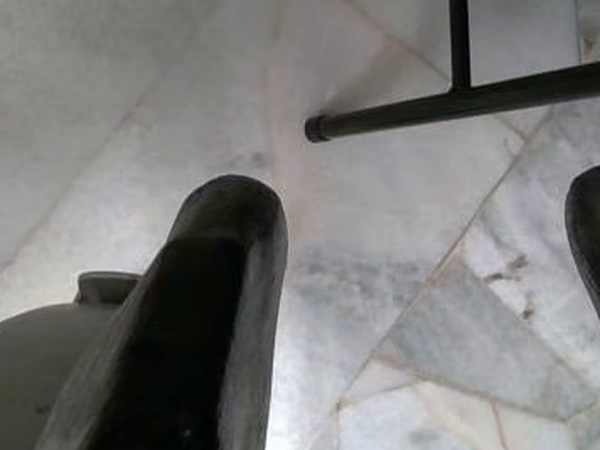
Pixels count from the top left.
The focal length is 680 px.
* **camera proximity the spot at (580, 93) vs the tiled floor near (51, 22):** spot at (580, 93)
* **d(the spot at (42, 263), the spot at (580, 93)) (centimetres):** 47.1
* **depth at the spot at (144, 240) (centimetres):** 62.9
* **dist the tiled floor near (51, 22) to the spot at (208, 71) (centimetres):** 14.5
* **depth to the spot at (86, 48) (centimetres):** 61.4
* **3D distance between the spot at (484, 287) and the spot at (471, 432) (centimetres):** 13.9
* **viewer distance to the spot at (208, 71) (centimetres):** 62.3
